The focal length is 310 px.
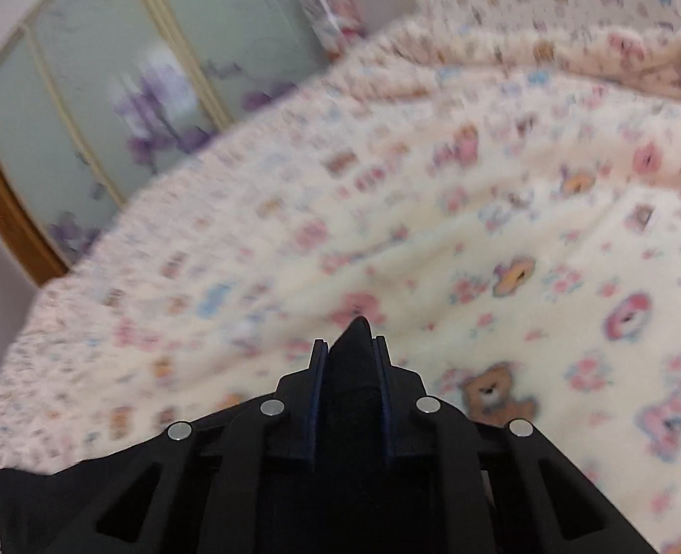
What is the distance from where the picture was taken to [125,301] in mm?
359

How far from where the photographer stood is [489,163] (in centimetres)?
19.1

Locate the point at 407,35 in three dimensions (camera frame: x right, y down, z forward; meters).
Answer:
(0.139, -0.513, 0.493)

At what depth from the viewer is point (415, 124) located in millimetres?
300

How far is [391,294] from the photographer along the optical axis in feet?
0.55

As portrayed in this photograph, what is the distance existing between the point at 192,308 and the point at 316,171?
0.20m

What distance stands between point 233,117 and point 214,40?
52.1 cm

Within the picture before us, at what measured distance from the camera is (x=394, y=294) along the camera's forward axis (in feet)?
0.54

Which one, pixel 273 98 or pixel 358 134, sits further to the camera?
pixel 273 98

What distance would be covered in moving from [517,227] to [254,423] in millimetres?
157

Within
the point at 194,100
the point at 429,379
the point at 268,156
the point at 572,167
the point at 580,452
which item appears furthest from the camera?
the point at 194,100

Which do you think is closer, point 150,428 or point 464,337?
point 464,337

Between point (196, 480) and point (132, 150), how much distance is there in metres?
2.04

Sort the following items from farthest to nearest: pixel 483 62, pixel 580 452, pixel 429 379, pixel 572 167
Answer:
1. pixel 483 62
2. pixel 572 167
3. pixel 429 379
4. pixel 580 452

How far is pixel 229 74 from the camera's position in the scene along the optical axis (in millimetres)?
1414

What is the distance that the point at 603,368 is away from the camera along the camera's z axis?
0.272 ft

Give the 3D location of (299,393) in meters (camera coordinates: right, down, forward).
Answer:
(-0.012, 0.033, 0.082)

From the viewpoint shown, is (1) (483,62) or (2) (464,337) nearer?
(2) (464,337)

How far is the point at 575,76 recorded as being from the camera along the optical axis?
0.22 metres

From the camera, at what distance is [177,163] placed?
1604 mm

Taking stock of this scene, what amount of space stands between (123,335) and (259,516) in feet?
1.10

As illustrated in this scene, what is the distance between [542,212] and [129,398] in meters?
0.34

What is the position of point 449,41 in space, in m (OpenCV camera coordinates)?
(0.184, -0.406, 0.390)
